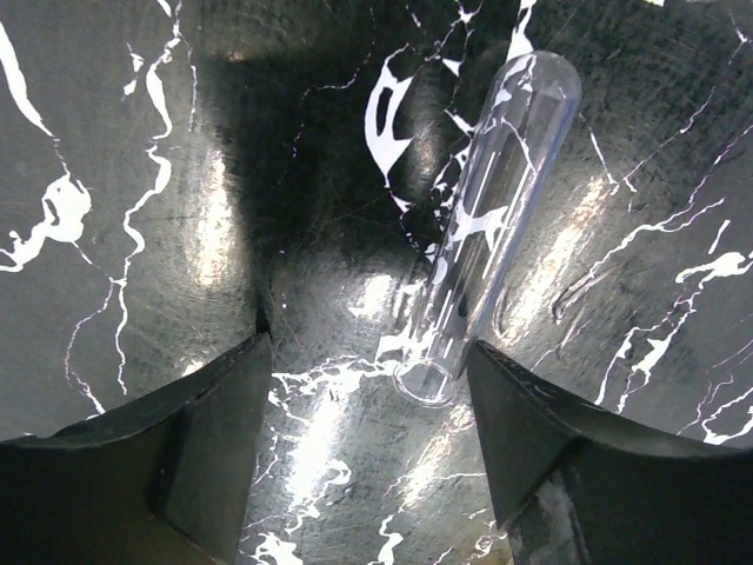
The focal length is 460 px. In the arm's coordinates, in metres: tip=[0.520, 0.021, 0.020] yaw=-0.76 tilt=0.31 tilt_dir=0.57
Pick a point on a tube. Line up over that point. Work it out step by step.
Tube: at (534, 93)
Where the gripper would land: (371, 338)
Offset right in the image ≈ 0.039 m
Offset up in the image ≈ 0.077 m
Image right, in the arm's axes = (cos(yaw), sin(yaw)) = (cos(-0.76), sin(-0.76)) = (0.725, -0.689)
Image up, in the arm's axes = (-sin(yaw), cos(yaw)) = (0.689, 0.725)
Move = offset right · image right + offset up · image up = 0.039 · (0.725, -0.689) + 0.077 · (0.689, 0.725) = (0.081, 0.029) m
Goal = tip + move = (0.520, 0.021) + (0.081, 0.029) = (0.601, 0.050) m
Distance to move = √(0.081² + 0.029²) = 0.086 m
Lined up before the move (within 0.02 m)? 0.086 ≥ 0.02, so no
